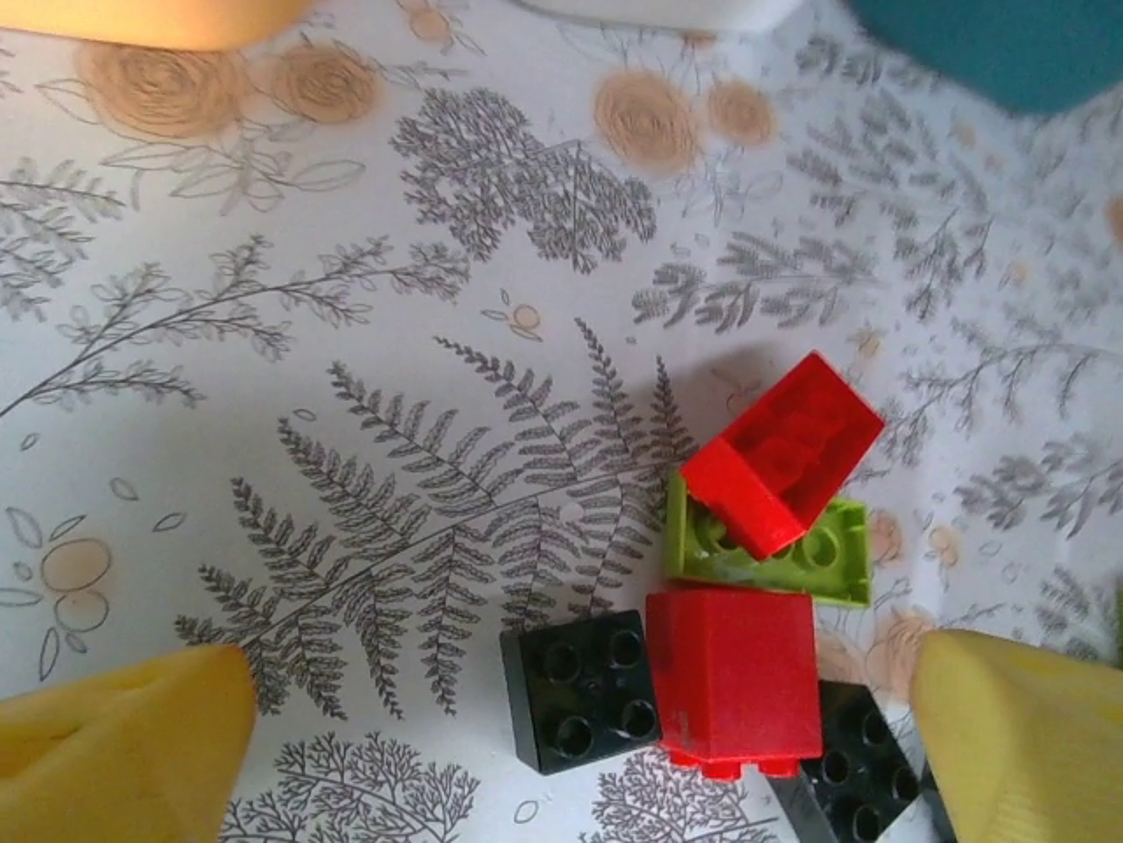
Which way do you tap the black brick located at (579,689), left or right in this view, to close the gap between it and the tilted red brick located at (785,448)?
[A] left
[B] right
B
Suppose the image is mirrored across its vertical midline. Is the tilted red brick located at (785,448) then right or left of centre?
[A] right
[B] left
B
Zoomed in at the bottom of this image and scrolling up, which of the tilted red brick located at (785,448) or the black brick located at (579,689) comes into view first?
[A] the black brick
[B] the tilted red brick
A
